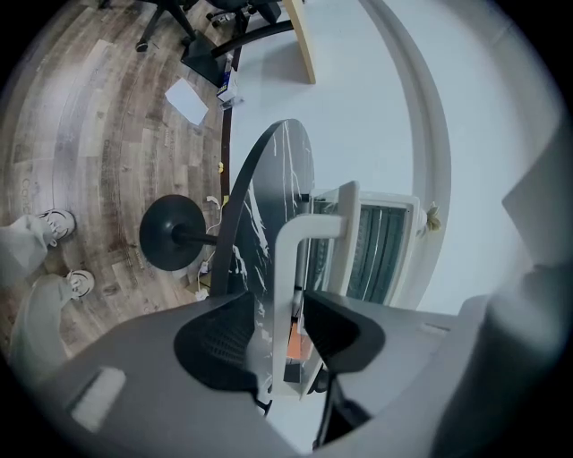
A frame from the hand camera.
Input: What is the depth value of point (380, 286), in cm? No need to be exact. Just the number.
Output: 31
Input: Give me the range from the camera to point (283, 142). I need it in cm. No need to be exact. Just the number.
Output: 17
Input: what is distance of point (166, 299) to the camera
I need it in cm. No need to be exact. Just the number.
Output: 59
